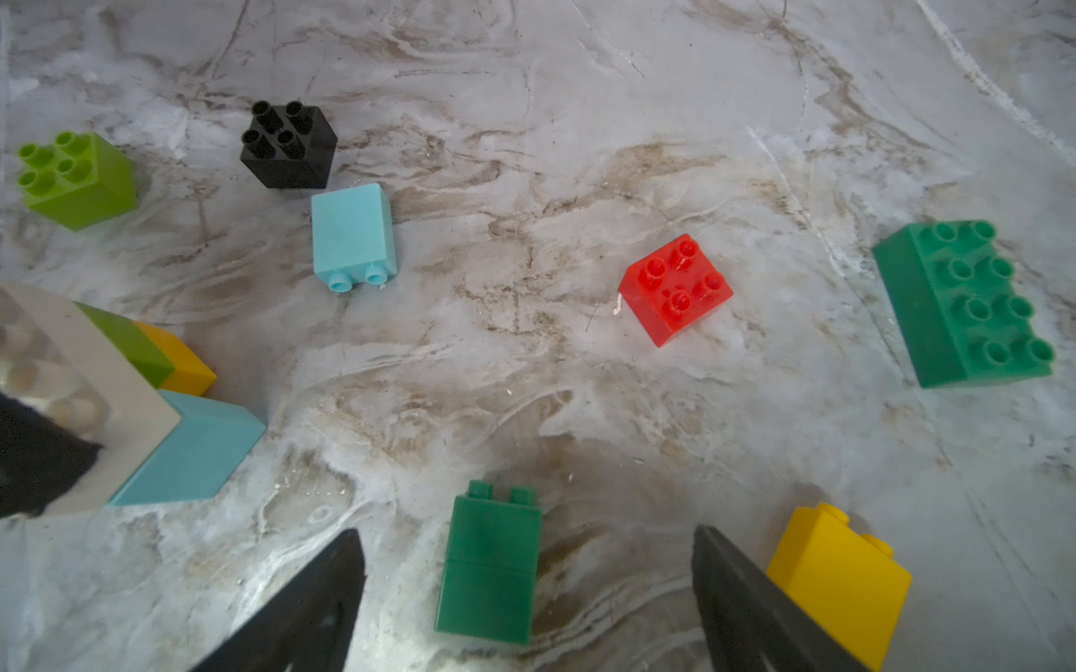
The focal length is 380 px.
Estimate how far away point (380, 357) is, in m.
0.17
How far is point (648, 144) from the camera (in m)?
0.20
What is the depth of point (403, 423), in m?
0.16
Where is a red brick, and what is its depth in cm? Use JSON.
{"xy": [675, 288], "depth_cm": 15.4}
